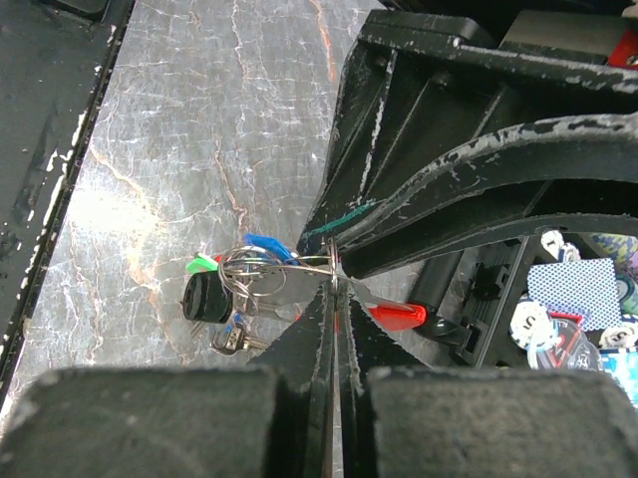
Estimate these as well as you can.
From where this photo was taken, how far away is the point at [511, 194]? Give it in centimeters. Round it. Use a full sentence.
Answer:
Measured from the camera, the point at [511, 194] is 12 centimeters away.
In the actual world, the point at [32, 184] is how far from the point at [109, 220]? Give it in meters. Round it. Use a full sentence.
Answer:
Between the point at [32, 184] and the point at [109, 220], the distance is 0.05 meters.
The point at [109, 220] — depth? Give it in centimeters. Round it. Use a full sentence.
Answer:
In camera coordinates, the point at [109, 220] has a depth of 29 centimeters.
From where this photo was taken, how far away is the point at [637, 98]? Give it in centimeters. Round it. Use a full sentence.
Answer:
The z-distance from the camera to the point at [637, 98] is 6 centimeters.
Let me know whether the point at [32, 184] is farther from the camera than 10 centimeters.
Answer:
Yes
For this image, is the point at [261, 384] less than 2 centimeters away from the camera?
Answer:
No
